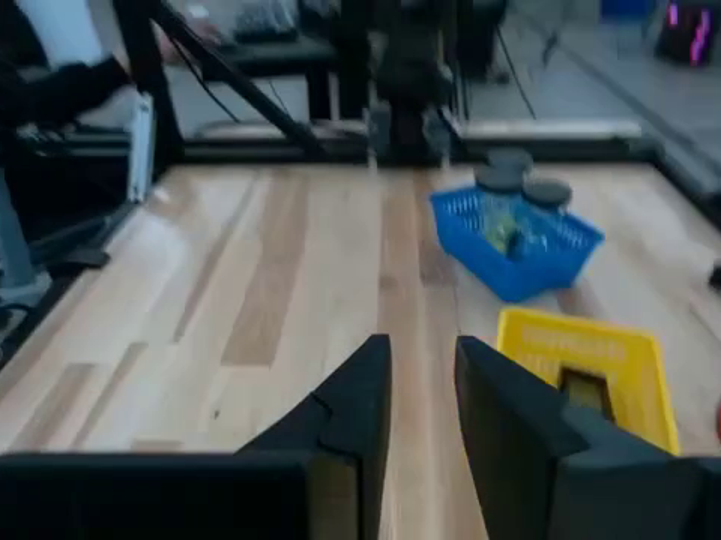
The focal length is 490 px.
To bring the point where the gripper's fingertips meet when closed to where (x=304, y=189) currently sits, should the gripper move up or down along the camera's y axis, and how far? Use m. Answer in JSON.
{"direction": "up", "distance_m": 0.130}

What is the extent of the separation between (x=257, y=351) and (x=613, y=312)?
13.16 inches

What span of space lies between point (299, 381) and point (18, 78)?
0.653 m

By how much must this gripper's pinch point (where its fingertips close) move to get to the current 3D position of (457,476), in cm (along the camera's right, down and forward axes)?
(5.2, 12.1, 22.1)

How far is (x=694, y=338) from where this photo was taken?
1.396 feet

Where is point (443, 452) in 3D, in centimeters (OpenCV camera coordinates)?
(6.0, 13.0, 34.5)

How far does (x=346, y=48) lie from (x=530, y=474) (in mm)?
1165

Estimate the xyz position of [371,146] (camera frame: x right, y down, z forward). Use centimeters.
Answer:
(1.8, -18.5, 73.3)

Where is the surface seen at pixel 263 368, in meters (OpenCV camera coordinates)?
(-0.081, 0.083, 0.415)

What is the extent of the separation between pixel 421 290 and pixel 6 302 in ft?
1.267

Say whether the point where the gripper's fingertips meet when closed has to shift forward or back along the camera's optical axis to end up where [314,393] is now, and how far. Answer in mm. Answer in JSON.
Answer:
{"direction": "back", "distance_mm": 32}

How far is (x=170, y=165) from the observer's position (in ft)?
2.464

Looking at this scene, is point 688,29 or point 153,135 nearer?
point 153,135

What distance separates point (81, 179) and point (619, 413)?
2.566ft

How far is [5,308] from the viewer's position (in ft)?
1.471

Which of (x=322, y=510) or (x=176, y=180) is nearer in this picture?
(x=322, y=510)

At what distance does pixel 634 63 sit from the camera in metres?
4.135

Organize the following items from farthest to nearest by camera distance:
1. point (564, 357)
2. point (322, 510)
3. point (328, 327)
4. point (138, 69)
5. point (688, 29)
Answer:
point (688, 29) → point (138, 69) → point (328, 327) → point (564, 357) → point (322, 510)

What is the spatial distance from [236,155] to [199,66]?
132 mm

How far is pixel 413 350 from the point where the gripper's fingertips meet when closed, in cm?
32.4

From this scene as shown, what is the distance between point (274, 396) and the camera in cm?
39.1

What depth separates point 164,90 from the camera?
2.284 feet

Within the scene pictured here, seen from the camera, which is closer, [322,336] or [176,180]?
[322,336]

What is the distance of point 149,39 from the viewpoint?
65.5cm

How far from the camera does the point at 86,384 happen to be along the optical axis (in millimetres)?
406

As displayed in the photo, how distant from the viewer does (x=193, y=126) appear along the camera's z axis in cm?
77.4

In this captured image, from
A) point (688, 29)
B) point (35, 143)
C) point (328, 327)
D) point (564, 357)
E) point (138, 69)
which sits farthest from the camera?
point (688, 29)
